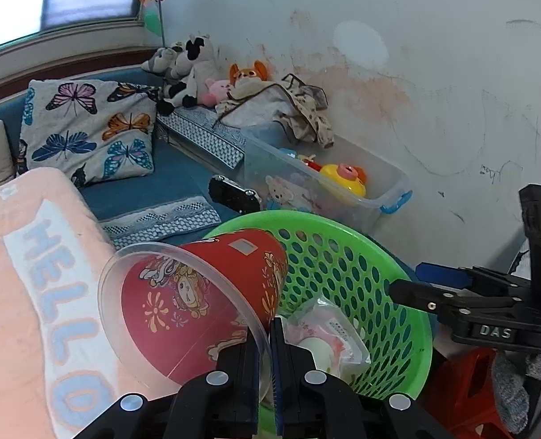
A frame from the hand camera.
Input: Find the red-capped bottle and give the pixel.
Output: not in view
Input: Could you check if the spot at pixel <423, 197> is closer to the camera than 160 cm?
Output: yes
